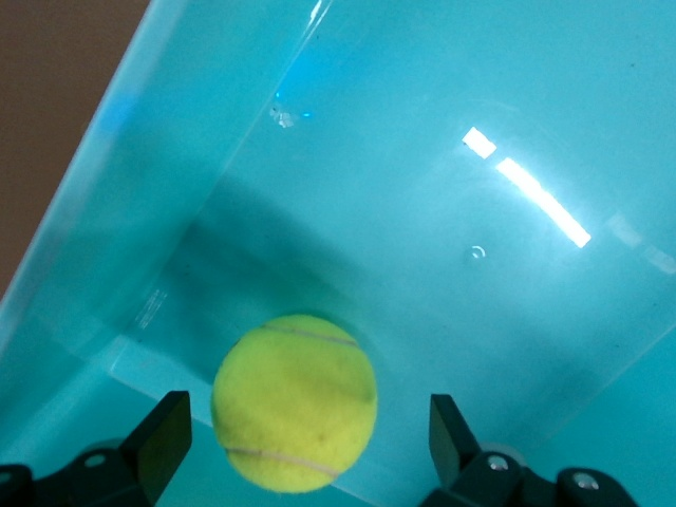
Compared to 0.1 m, is the tennis ball at (295, 402) wider? Answer in JSON. -> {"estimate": false}
Estimate how far from the lens the blue bin at (444, 147) is. [metres] Answer in JSON. -> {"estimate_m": 0.17}
depth from camera for the tennis ball at (295, 402)
[metres] Answer in JSON. -> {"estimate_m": 0.16}
